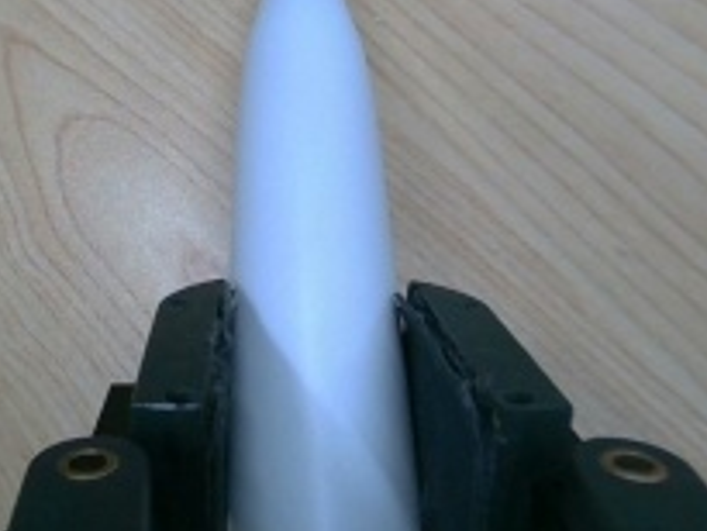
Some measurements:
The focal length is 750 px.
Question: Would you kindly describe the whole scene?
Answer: Two black gripper jaws reach in from the bottom of the view, with a smooth white object that narrows toward the top between them. Behind them is a light brown surface with a visible wood grain pattern.

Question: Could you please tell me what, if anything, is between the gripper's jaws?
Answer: A smooth, white, elongated object is between the gripper's two jaws.

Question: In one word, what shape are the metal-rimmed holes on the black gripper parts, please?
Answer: Round

Question: please estimate depth for the surface at [484, 49]
[cm]
Answer: The surface at [484, 49] sits about 16.2 centimeters away.

